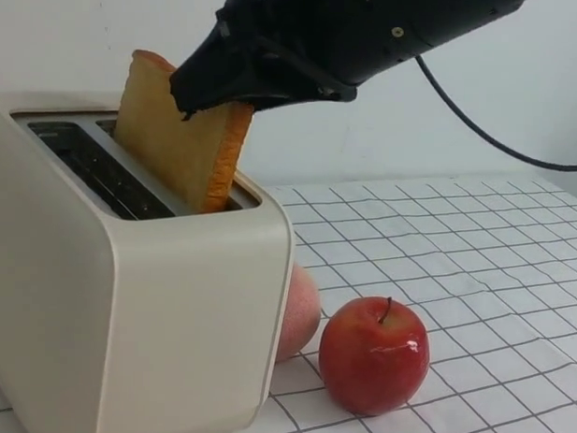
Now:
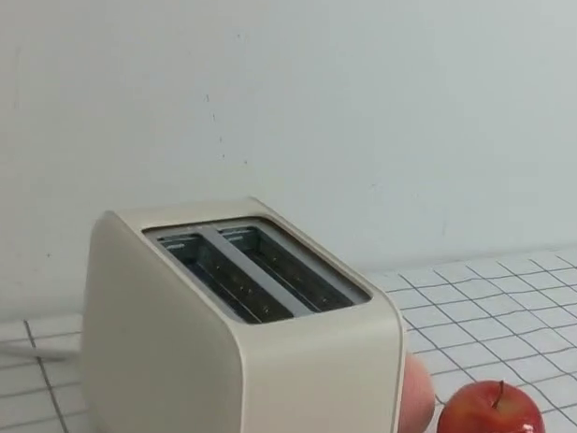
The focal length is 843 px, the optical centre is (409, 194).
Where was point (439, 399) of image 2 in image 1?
[325, 313]
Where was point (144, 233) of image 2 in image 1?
[13, 117]
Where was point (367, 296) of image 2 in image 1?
[256, 201]
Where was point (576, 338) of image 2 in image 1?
[467, 263]
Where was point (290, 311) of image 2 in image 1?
[171, 211]
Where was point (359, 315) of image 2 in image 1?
[246, 220]
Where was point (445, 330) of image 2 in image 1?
[336, 247]
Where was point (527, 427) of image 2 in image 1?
[412, 344]
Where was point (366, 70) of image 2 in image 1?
out of view
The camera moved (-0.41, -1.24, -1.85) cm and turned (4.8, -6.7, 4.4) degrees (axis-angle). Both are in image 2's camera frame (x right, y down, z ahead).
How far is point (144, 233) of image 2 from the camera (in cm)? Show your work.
Same point in image 1: (13, 117)
Lens distortion: small
Without the rotation = (13, 117) rotated by (-4.8, 6.7, -4.4) degrees = (127, 215)
Parallax in y = 215 - 233 = -18 px
Pixels from centre = 215 - 194 = 21 px
Depth = (focal length * move down - pixels from centre * move ahead) / parallax = (843 * (-1.24) - 21 * (-1.85)) / (-18) = (-1045.32 - (-38.85)) / (-18) = -1006.47 / (-18) = 55.9 cm
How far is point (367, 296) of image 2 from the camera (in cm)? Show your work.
Same point in image 1: (256, 201)
Lens distortion: small
Without the rotation = (256, 201) rotated by (-4.8, 6.7, -4.4) degrees = (359, 279)
Parallax in y = 279 - 296 = -17 px
Pixels from centre = 279 - 194 = 85 px
Depth = (focal length * move down - pixels from centre * move ahead) / parallax = (843 * (-1.24) - 85 * (-1.85)) / (-17) = (-1045.32 - (-157.25)) / (-17) = -888.07 / (-17) = 52.2 cm
